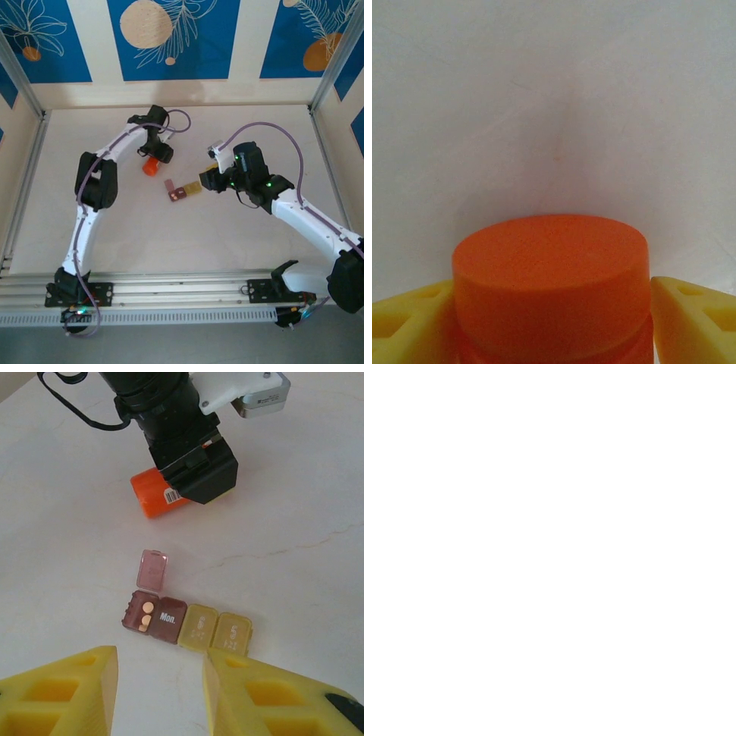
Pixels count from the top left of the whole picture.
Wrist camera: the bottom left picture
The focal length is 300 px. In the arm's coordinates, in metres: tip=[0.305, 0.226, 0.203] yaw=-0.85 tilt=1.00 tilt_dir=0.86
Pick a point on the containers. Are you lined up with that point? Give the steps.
Containers: pixel (177, 624)
Where the gripper would land if it went straight down: (205, 700)
Offset right in the image ~ -0.020 m
Offset up in the image ~ 0.061 m
Image right, in the arm's axes = (cos(yaw), sin(yaw)) = (cos(-0.85), sin(-0.85)) = (0.660, -0.751)
Image up, in the arm's axes = (-sin(yaw), cos(yaw)) = (0.751, 0.660)
Move = offset right * image right + offset up * image up = -0.020 * (0.660, -0.751) + 0.061 * (0.751, 0.660) = (0.033, 0.055) m
Target = tip + move = (0.305, 0.226) + (0.033, 0.055) = (0.338, 0.281) m
Distance to move = sqrt(0.033**2 + 0.055**2) = 0.064 m
Lined up (within 0.02 m)? 0.064 >= 0.02, so no
